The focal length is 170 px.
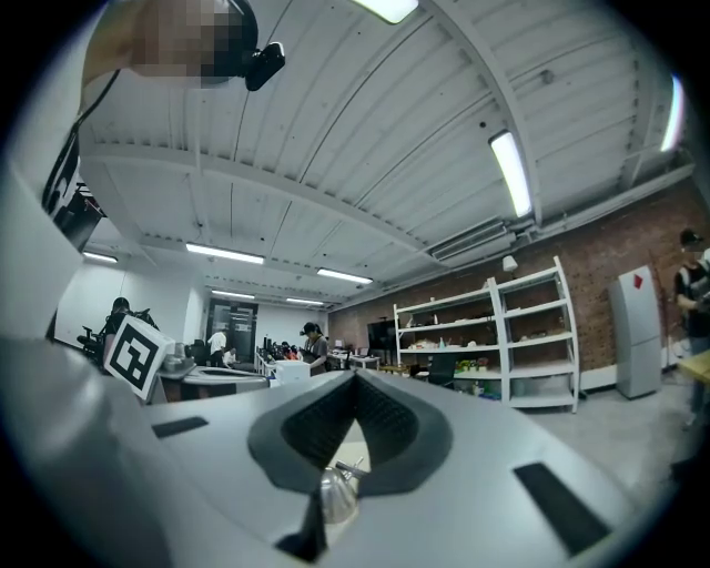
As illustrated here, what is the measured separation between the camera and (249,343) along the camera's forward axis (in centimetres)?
448.3

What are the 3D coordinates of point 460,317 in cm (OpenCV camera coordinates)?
(198.7, 58.5, 288.6)

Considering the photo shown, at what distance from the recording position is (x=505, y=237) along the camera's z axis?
2.034 meters

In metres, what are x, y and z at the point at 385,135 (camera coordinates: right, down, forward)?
(0.245, -1.299, 1.141)

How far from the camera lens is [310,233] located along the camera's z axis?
2.490m

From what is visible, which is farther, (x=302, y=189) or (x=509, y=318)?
(x=509, y=318)

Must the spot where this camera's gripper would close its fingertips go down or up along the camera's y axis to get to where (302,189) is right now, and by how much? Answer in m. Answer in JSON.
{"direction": "up", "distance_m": 1.097}

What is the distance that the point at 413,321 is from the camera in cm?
367.1

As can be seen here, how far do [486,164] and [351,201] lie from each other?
1.586 meters

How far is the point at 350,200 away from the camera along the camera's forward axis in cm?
188.7

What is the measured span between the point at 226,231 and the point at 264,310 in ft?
9.774

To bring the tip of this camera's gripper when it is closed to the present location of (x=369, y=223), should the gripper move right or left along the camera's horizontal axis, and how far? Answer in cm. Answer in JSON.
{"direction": "right", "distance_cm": 17.5}

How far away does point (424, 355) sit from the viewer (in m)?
3.309

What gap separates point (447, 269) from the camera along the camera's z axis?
10.550 ft

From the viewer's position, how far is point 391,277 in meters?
4.337

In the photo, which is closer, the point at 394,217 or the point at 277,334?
the point at 394,217

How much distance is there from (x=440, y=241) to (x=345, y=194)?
1.552m

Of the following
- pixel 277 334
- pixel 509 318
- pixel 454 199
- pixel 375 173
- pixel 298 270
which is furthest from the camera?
pixel 277 334

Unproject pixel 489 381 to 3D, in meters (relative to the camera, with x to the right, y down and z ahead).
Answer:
(2.156, 1.525, 2.090)

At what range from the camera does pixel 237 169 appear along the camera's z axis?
121.6cm

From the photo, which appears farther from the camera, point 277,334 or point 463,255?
point 277,334

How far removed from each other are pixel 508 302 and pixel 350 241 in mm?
2889

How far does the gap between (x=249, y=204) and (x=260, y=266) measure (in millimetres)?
1963

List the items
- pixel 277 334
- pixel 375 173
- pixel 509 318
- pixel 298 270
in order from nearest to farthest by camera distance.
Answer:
pixel 375 173 < pixel 509 318 < pixel 298 270 < pixel 277 334

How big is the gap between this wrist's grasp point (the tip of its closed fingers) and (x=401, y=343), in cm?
402.8

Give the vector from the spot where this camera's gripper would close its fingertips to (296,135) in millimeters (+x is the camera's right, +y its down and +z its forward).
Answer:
(-506, -1347, 993)

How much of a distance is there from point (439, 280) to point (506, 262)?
1552mm
